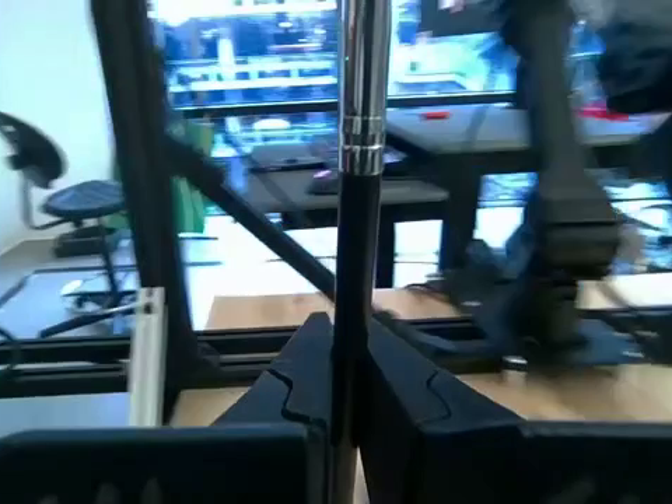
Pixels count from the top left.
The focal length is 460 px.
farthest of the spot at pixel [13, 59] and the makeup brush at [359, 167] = The spot at pixel [13, 59]
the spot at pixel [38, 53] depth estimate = 2.48 m
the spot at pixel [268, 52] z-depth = 2.95 m
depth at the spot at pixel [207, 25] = 2.88 m
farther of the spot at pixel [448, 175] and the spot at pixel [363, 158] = The spot at pixel [448, 175]
